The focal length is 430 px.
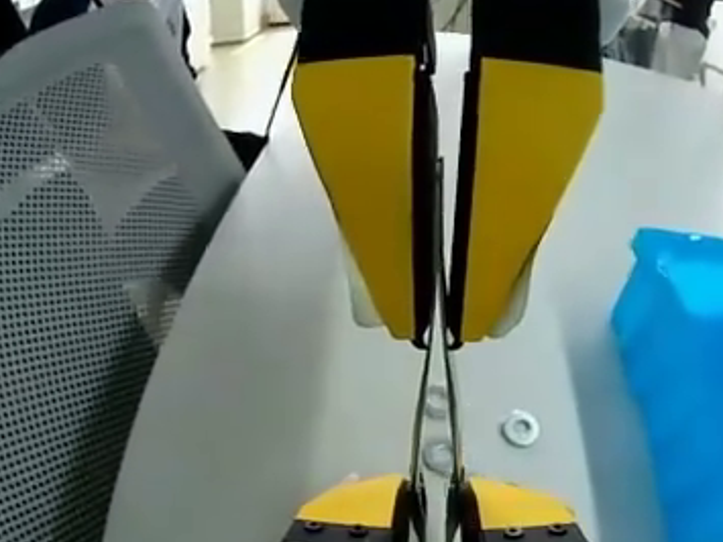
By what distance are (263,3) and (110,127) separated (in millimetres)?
4456

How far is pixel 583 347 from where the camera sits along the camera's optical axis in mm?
182

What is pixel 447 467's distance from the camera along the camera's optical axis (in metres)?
0.146

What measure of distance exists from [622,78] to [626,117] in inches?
8.50

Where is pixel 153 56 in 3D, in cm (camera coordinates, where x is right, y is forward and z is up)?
(-14.3, 23.5, 13.9)

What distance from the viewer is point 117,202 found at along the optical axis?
0.215 metres

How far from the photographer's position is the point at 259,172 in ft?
1.008

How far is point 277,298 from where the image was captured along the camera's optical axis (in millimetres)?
213

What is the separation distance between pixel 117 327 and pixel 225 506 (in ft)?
0.379

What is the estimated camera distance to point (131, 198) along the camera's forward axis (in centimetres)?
22.5

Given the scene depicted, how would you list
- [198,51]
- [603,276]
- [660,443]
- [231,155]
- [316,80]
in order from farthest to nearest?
[198,51], [231,155], [603,276], [660,443], [316,80]

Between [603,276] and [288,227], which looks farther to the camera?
[288,227]

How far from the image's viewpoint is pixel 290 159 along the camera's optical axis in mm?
319

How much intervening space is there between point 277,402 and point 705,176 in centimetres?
42.2

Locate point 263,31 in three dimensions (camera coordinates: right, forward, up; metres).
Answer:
(-1.096, 3.858, 2.417)

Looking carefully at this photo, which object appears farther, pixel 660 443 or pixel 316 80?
pixel 660 443

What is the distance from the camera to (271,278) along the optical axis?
8.84 inches

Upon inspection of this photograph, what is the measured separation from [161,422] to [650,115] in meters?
0.576

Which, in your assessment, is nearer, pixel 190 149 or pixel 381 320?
pixel 381 320

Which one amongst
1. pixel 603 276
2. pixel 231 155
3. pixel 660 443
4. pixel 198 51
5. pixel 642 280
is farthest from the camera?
pixel 198 51

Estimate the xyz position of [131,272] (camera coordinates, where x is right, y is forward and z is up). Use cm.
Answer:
(-13.1, 21.8, 0.0)

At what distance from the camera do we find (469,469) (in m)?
0.144

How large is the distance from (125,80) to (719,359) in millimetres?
378
